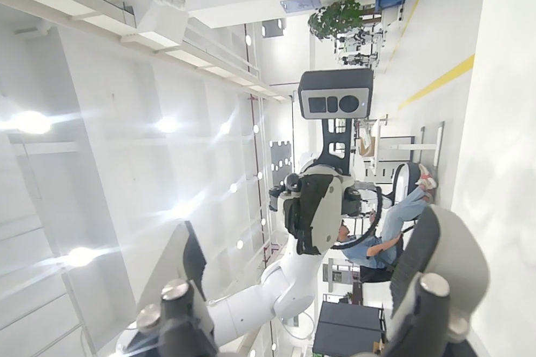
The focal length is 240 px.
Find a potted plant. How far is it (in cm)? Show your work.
Pixel: (335, 19)
Opposite edges: (310, 30), (362, 7)
Size in pixels = √((362 - 310)² + (30 - 7)²) = 57 px
Physical size ≈ 106.0 cm
Depth = focal length · physical size / size in pixels = 240 · 106.0 / 57 = 446.3 cm
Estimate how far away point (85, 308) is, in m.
3.906
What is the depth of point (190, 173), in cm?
535.0
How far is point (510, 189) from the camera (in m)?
0.292
